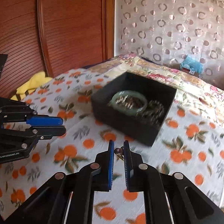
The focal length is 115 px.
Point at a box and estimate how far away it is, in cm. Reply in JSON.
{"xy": [138, 128], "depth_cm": 17.0}
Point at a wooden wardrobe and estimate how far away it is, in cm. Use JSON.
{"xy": [54, 31], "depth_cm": 59.5}
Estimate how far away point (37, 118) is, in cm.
13.6
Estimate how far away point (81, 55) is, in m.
0.966
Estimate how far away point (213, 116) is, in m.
0.637
